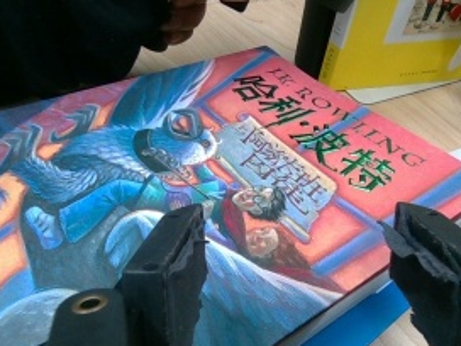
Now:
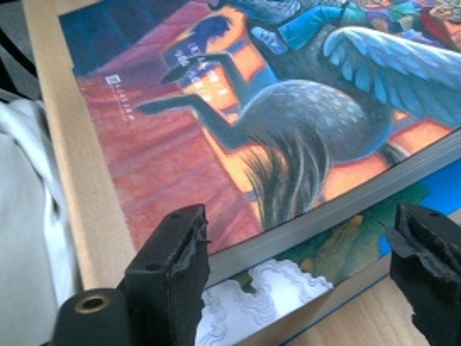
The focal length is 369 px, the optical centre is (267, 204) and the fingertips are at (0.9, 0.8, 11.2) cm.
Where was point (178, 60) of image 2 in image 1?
out of view
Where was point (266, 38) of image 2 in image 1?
[41, 224]
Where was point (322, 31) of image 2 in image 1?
[112, 216]
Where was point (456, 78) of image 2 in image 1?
[237, 299]
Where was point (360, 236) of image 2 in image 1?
out of view
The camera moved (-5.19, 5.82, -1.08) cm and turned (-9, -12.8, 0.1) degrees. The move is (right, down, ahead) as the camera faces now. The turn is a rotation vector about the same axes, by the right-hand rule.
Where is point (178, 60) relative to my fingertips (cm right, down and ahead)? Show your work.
In image 1: out of view, so can't triangulate
Depth ~ 15.9 cm
Right of the camera = (x - centre x) * depth / focal length = (178 - 267) * 15.9 / 369 = -3.8 cm
Down from the camera = (y - centre y) * depth / focal length = (60 - 204) * 15.9 / 369 = -6.2 cm
Offset = (right, down, depth) - fingertips = (-3.8, -6.2, 15.9) - (0.9, 0.8, 11.2) = (-4.7, -7.0, 4.7) cm
Is that point where the fingertips would close? no
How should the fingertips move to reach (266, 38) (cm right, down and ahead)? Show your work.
In image 1: (41, 224)
Lens distortion: small
Corrected for the turn = (41, 224) rotated by (9, 12.8, -0.1) degrees = (142, 167)
Shift in y = 167 - 38 = 129 px
Pixels from centre = 167 - 204 = -37 px
Depth = (focal length * move down - pixels from centre * move ahead) / shift = (369 * 5.82 - (-37) * (-1.08)) / 129 = (2147.58 - 39.96) / 129 = 2107.62 / 129 = 16.3 cm
Right of the camera = (x - centre x) * depth / focal length = (266 - 267) * 16.3 / 369 = 0.0 cm
Down from the camera = (y - centre y) * depth / focal length = (38 - 204) * 16.3 / 369 = -7.3 cm
Offset = (right, down, depth) - fingertips = (0.0, -7.3, 16.3) - (0.9, 0.8, 11.2) = (-0.9, -8.1, 5.1) cm
Is that point where the fingertips would close? no
